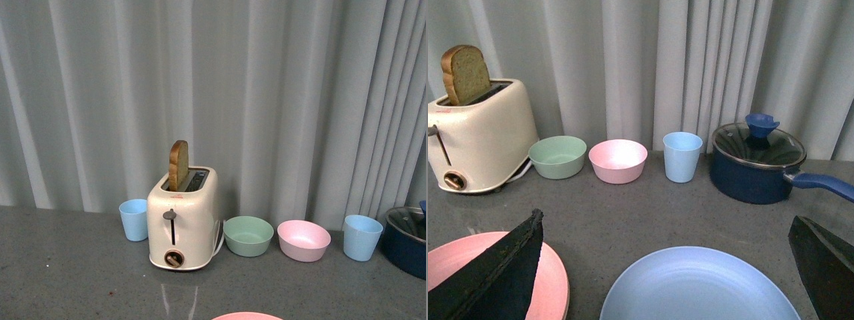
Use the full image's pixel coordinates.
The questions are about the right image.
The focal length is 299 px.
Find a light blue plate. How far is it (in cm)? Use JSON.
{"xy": [699, 296], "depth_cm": 37.4}
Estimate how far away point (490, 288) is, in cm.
6.9
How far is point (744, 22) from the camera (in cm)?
54.1
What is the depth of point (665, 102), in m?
0.640
